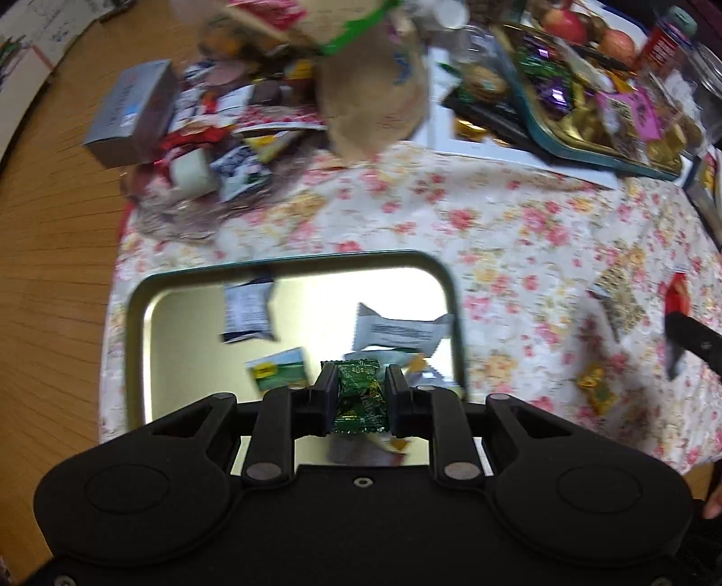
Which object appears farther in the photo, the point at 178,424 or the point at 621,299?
the point at 621,299

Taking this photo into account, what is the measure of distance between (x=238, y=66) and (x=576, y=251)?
43.3 cm

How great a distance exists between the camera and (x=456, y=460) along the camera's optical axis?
0.210 ft

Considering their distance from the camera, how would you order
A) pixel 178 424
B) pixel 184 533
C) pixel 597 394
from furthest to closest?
pixel 597 394 > pixel 178 424 > pixel 184 533

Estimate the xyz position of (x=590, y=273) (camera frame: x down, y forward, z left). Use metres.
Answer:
(-0.021, 0.296, -0.236)

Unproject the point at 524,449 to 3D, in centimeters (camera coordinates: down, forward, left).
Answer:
(3.5, 6.4, -3.6)

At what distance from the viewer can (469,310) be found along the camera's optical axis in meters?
0.29

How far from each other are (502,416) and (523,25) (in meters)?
0.44

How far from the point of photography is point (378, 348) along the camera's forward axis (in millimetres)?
270

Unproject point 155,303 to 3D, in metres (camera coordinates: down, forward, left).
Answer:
(0.010, 0.296, 0.214)

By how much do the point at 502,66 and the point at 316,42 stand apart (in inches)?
8.85

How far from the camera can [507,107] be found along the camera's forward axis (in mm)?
312

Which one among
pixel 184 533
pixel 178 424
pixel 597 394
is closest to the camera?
pixel 184 533

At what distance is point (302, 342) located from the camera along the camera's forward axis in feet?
0.95

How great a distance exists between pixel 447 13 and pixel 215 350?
0.46 metres

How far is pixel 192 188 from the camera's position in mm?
282

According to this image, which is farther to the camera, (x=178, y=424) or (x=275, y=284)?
(x=275, y=284)

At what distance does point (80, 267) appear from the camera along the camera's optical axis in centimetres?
65.9

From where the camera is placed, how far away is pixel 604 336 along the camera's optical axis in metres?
0.28

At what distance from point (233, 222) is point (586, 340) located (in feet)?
1.19

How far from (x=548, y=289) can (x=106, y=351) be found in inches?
18.29

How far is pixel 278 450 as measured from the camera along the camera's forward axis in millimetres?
68

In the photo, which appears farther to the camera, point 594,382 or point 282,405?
point 594,382
